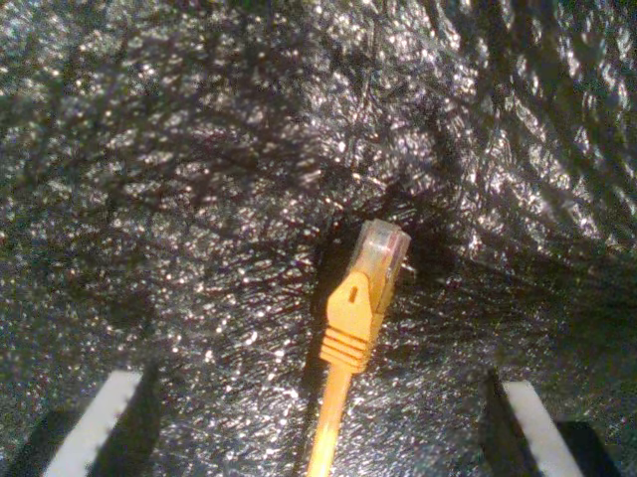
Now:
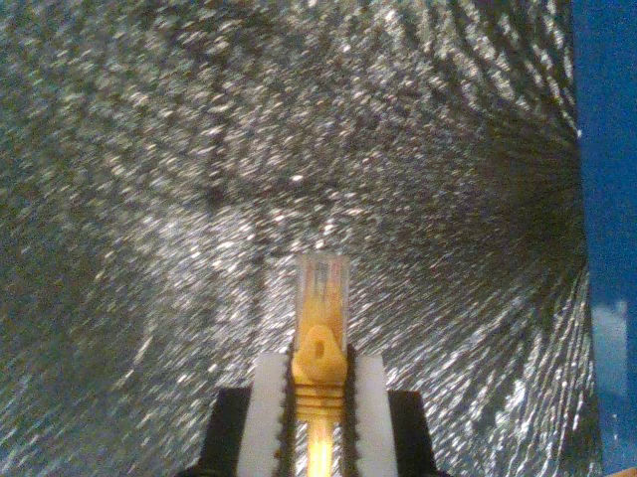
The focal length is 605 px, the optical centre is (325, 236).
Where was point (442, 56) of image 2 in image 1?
[491, 190]
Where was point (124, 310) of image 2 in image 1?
out of view
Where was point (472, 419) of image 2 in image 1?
out of view
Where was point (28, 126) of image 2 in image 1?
out of view
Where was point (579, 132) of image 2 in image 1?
out of view
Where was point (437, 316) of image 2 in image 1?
out of view
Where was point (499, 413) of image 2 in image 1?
out of view
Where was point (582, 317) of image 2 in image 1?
out of view
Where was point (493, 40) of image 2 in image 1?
[562, 165]
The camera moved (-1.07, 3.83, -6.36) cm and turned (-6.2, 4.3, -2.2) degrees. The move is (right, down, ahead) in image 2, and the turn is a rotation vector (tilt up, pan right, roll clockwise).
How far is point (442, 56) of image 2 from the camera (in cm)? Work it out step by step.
Match in image 1: (491, 190)
Lens distortion: small
With the camera's turn undone = (491, 190) rotated by (6.2, -4.3, 2.2) degrees = (448, 130)
Shift in y = 130 − 56 = 74 px
Pixels from centre = 130 − 236 = -106 px
Depth = (focal length × move down − pixels from centre × move ahead) / shift = (605 × 3.83 − (-106) × (-6.36)) / 74 = (2317.15 − 674.16) / 74 = 1642.99 / 74 = 22.2 cm
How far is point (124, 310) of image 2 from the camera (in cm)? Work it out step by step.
Match in image 1: out of view, so can't triangulate
Estimated depth ≈ 23.7 cm
